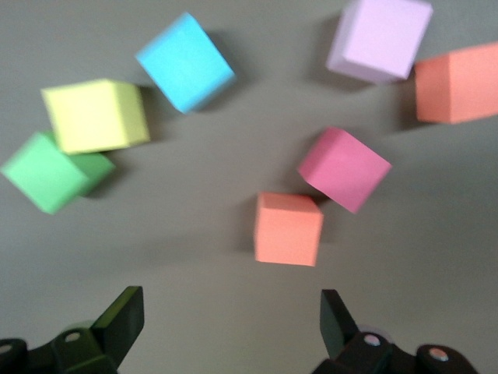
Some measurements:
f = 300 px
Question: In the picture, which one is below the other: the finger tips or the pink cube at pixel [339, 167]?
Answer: the finger tips

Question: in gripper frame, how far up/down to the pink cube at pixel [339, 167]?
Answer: up: 0.073 metres

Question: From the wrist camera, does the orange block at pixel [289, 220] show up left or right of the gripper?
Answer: right

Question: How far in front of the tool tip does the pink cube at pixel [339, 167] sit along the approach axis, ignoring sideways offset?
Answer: about 0.133 metres

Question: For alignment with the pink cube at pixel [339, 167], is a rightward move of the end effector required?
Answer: yes

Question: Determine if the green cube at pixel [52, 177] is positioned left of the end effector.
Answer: yes

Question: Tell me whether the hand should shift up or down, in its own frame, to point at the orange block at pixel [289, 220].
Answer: up

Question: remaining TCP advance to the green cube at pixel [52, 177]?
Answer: about 0.135 metres

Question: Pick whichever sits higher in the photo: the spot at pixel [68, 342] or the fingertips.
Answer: the fingertips

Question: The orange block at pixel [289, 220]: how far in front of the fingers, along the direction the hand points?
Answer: about 0.140 metres

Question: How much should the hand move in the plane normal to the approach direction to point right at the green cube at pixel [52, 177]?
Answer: left: 0.185 metres; up: 0.063 metres

